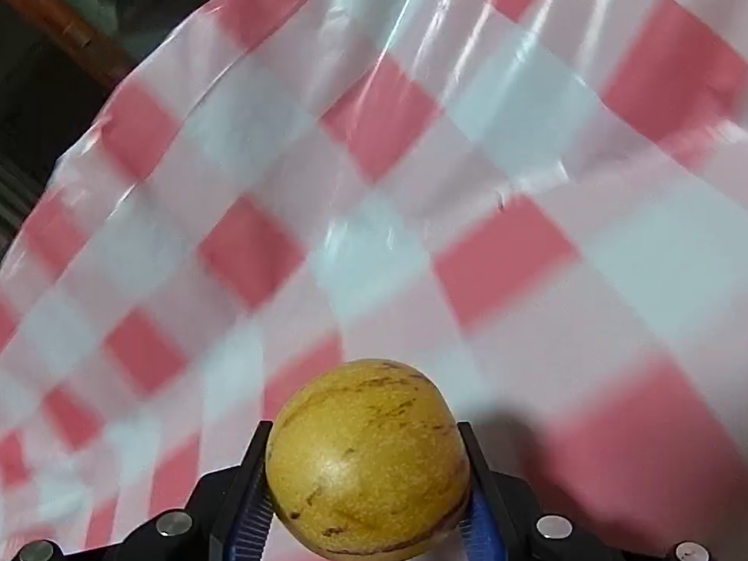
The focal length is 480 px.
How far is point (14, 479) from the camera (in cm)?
35.0
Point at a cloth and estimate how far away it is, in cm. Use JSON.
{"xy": [593, 118], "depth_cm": 17.3}
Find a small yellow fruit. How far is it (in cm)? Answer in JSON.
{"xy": [367, 462], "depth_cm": 8.6}
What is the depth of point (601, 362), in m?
0.134
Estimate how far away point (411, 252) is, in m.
0.236
